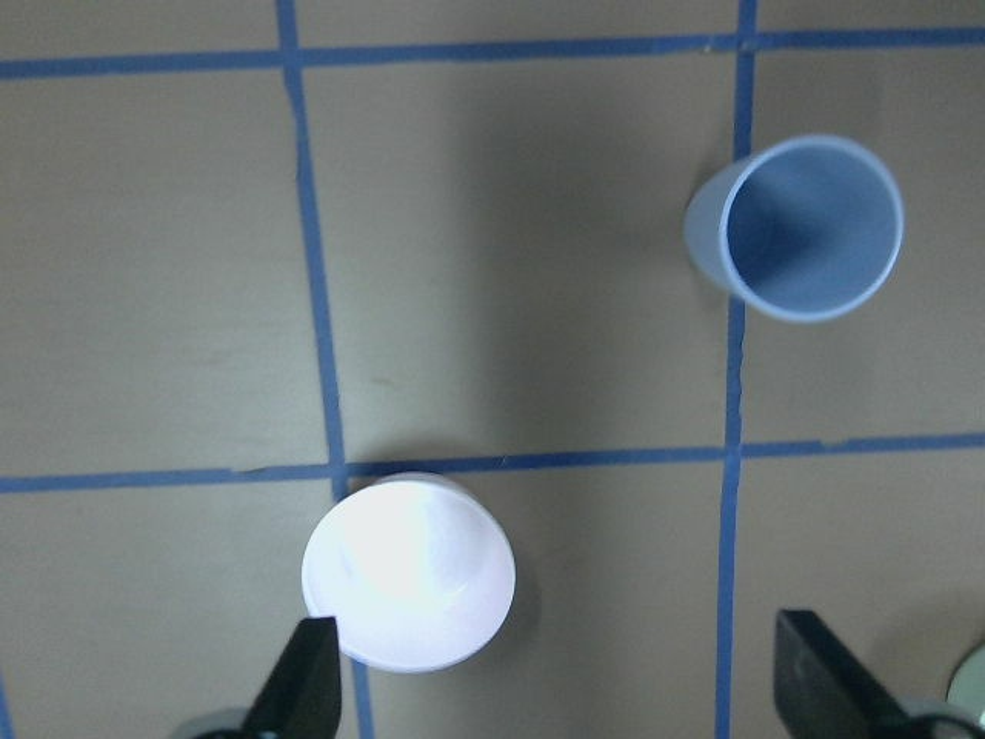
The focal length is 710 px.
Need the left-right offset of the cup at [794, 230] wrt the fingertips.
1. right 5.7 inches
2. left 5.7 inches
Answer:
1.
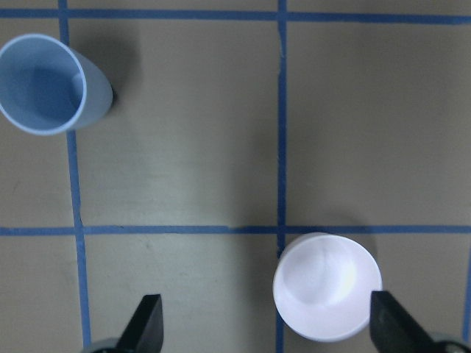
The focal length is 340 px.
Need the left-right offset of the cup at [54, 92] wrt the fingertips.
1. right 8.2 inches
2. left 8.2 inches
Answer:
2.
